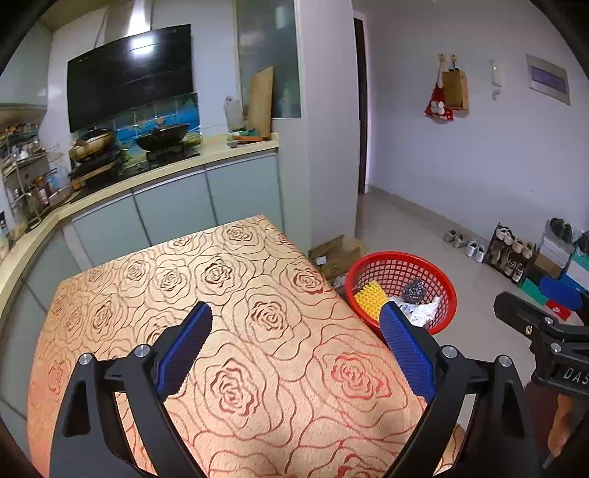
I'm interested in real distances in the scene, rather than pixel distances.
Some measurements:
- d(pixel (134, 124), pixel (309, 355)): 158.5 centimeters
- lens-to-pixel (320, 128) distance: 88.1 centimeters
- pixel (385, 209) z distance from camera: 211.0 centimeters
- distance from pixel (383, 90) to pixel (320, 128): 154.8 centimeters
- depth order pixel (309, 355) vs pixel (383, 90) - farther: pixel (383, 90)
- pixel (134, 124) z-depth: 103.1 centimeters
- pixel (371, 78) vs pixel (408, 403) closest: pixel (408, 403)
